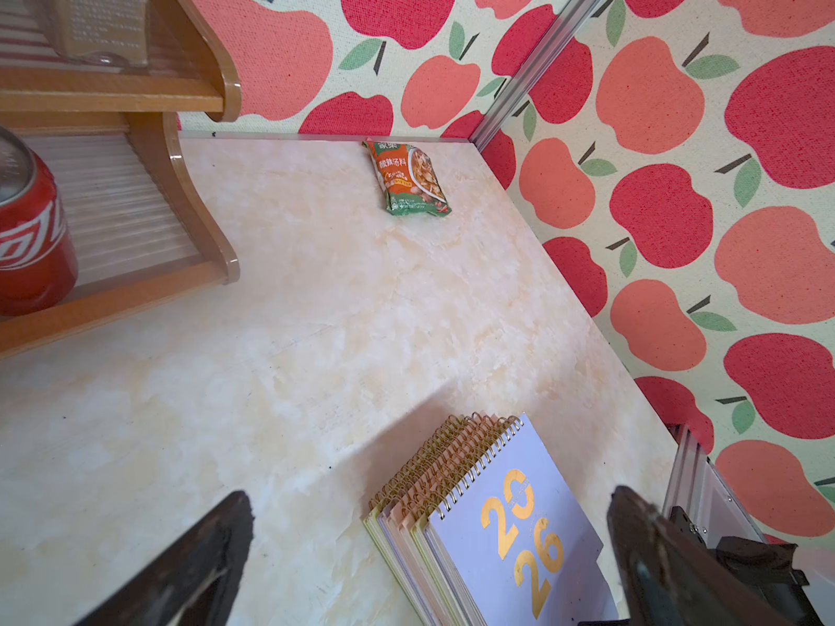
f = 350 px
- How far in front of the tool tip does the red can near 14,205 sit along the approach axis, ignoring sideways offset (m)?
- Something like 0.114 m.
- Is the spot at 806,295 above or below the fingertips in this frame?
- In the frame, the spot at 806,295 is above the fingertips.
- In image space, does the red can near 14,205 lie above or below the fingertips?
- In the frame, the red can near 14,205 is above the fingertips.
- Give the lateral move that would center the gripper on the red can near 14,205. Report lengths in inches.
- Should be 8.0 in to the left.
